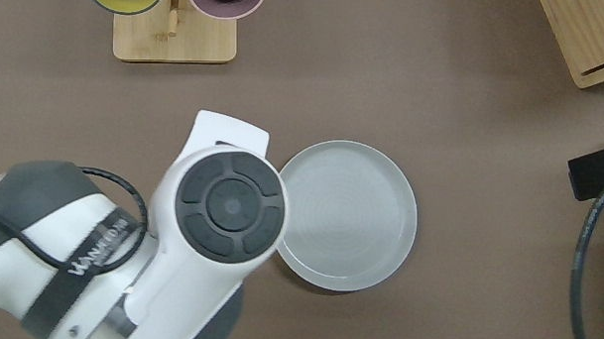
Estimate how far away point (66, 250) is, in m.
0.421
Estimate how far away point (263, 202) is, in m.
0.411
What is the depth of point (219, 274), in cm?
40.1
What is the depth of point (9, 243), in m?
0.418
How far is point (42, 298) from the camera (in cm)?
42.2
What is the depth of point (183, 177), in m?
0.408
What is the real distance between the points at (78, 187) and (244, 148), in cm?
16.6
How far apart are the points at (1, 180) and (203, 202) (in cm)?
13.4
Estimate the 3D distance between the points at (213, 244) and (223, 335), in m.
0.081
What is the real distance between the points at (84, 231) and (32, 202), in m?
0.037
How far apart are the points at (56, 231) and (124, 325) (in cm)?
7.1
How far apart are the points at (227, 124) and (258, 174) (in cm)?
15.7
